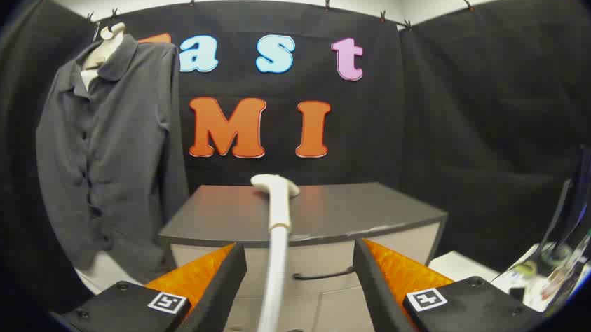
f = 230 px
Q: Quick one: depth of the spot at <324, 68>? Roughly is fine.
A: It's 116 cm away.
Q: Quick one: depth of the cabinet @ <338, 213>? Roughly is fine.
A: It's 48 cm away.
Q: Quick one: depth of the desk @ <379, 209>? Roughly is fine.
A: It's 50 cm away.
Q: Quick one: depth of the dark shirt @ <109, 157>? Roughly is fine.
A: It's 40 cm away.
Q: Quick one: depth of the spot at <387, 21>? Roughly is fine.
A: It's 118 cm away.
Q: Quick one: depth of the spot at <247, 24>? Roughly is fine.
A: It's 103 cm away.
